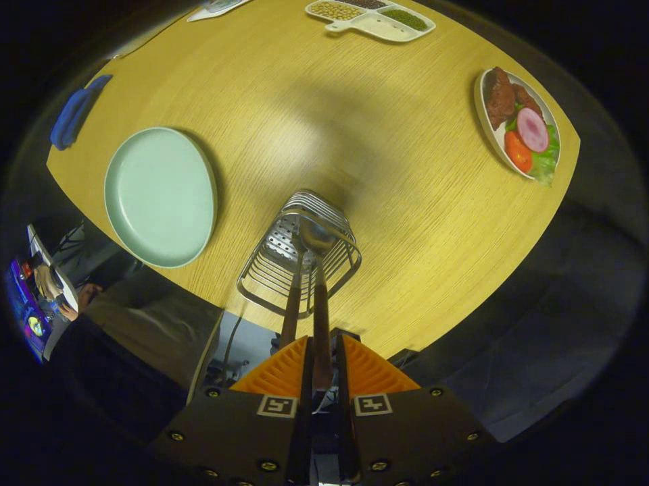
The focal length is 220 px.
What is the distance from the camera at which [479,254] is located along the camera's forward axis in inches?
10.81

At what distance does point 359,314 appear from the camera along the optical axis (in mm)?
328

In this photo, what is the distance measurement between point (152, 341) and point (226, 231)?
376 millimetres

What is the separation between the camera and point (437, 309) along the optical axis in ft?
1.069

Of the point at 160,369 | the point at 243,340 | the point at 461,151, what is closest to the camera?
the point at 461,151

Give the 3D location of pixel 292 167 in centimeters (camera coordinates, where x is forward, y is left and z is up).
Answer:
(22.6, 3.5, 9.5)

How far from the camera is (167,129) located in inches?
7.03

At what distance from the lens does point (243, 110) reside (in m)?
0.191

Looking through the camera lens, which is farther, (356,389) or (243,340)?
(243,340)

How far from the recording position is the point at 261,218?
0.833 ft

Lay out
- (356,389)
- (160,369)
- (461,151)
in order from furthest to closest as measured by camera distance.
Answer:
1. (160,369)
2. (461,151)
3. (356,389)

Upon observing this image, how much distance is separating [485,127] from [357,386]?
0.314m

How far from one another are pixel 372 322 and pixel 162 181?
0.399 meters

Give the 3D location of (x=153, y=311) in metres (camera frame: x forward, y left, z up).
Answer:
(0.398, 0.420, -0.186)

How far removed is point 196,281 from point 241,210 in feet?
0.529

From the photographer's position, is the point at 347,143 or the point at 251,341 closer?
the point at 347,143

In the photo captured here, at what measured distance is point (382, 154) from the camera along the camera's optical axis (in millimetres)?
217

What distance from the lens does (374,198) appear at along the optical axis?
24.1 centimetres

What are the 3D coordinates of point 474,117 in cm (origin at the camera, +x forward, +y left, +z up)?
(18.2, -18.3, 18.3)

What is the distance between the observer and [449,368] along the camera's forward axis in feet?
1.163

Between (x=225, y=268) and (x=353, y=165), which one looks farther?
(x=225, y=268)

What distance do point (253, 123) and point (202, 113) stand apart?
0.238ft

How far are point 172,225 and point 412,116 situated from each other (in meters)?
0.338
